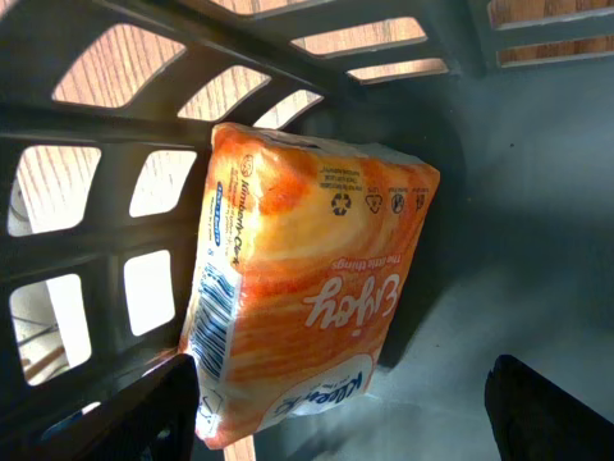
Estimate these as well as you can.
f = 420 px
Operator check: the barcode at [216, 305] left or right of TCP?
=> Left.
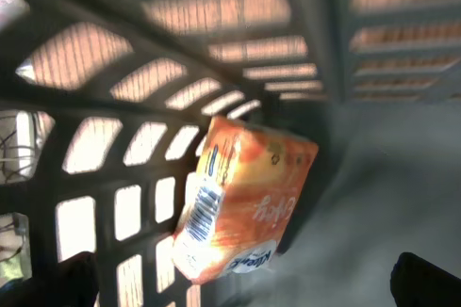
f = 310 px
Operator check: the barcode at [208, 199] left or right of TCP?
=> Left.
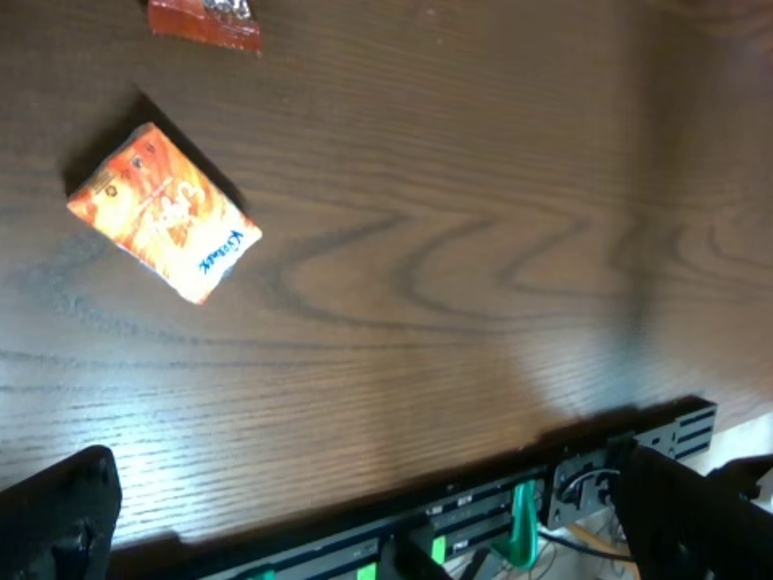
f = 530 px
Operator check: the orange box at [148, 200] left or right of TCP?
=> Left.
